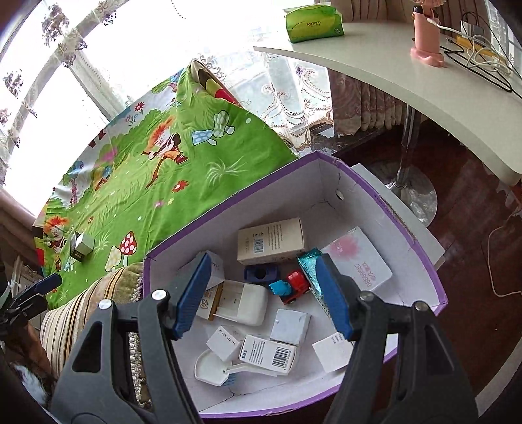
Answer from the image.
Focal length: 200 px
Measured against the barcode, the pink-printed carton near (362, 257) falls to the right in the image.
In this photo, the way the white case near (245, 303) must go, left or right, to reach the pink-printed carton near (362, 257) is right.
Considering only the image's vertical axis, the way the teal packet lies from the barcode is up.
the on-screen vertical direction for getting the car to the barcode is down
